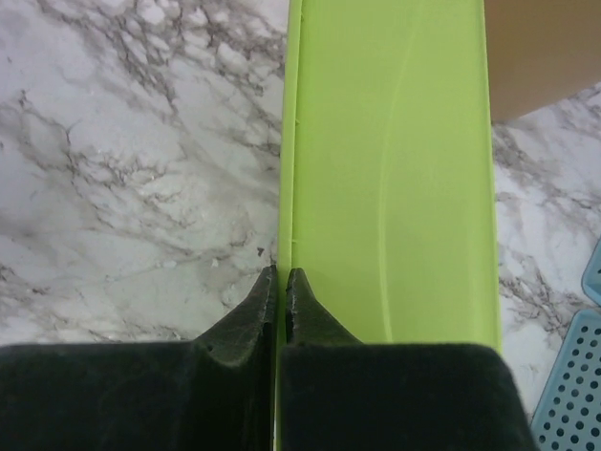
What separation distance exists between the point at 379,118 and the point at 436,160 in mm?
35

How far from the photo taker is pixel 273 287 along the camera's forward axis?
120 mm

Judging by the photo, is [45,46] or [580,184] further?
[580,184]

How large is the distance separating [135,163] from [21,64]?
0.139 meters

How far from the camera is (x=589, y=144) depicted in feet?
1.583

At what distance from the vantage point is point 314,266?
171 mm

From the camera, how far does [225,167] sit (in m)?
0.380

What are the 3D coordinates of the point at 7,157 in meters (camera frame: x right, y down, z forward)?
(-0.268, -0.062, 0.340)

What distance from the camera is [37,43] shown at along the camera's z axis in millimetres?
357

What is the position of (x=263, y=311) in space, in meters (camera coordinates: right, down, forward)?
(-0.010, 0.023, 0.098)

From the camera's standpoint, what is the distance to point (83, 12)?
0.369m

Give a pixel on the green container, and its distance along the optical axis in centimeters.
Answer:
(396, 168), 18.4 centimeters

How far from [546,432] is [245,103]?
18.87 inches

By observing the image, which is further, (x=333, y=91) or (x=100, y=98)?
(x=100, y=98)

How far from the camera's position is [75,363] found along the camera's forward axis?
0.033 metres

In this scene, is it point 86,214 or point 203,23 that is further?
point 203,23

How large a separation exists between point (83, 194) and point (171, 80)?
14.1 cm

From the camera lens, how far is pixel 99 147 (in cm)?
35.7
